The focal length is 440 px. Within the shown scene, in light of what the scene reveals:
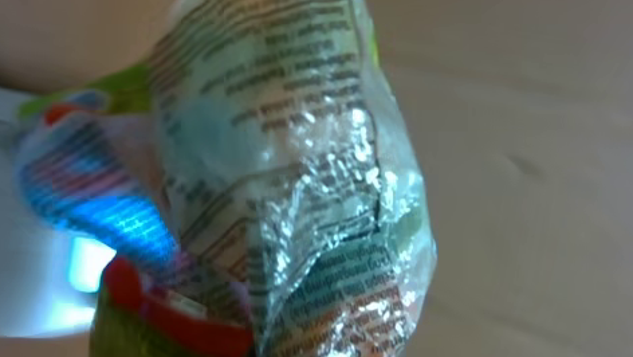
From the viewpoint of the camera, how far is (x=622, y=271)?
0.25 metres

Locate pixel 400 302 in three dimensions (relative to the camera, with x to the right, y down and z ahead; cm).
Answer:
(1.4, 2.0, 7.2)

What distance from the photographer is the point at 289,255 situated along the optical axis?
0.07 m

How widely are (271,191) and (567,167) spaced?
0.24 m

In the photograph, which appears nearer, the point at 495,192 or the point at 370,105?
the point at 370,105

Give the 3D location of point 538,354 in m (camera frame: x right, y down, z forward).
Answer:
(0.139, 0.111, 0.275)

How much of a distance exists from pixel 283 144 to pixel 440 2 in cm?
23.6

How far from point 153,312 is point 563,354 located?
268 mm

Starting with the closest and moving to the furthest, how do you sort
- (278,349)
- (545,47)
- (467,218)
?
(278,349)
(545,47)
(467,218)

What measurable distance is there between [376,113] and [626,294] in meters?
0.26

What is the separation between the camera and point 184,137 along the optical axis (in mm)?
77

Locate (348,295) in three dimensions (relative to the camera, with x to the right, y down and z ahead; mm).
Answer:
(5, 18, 68)

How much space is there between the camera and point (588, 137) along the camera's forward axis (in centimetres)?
25.1

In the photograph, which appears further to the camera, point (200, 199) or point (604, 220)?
point (604, 220)

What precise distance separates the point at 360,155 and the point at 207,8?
0.123 feet

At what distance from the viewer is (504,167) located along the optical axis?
26.7 centimetres

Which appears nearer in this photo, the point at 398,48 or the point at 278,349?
the point at 278,349

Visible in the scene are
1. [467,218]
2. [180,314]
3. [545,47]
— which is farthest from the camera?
[467,218]

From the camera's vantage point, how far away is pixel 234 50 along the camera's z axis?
2.87 inches

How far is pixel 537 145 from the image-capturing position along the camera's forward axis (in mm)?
260

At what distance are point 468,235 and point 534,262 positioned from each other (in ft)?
0.14

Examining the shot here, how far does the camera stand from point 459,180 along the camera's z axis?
0.908ft

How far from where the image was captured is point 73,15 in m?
0.20
